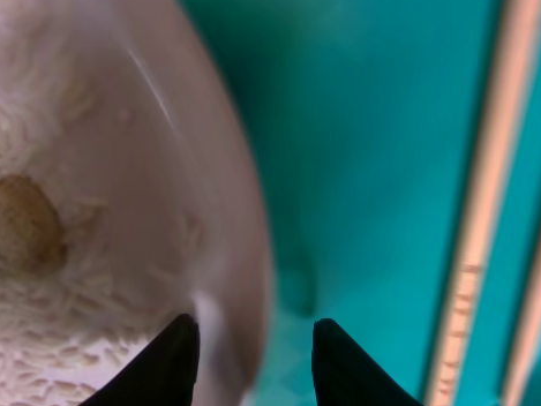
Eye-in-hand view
Tell me the distance from the viewpoint to point <357, 135>. Roughly is fine. 85 mm
How far apart, point to point, are point <57, 165> and point <141, 285>? Roughly is fine. 33 mm
Tell me the distance from the camera to point <327, 323>. Roughly is fine. 89 mm
Please tell me the depth of point <425, 239> as seen from the camera. Roughly is fine. 95 mm
Checking: how far is point <512, 44> from my camera right now? Roughly is fine. 84 mm
Point <327, 323> to point <357, 135>, how far? Roughly is fine. 44 mm
Give the depth of point <141, 285> relative to the camera. Roughly is fine. 88 mm
distance point <425, 239> and point <512, 44>
Roughly is fine. 48 mm
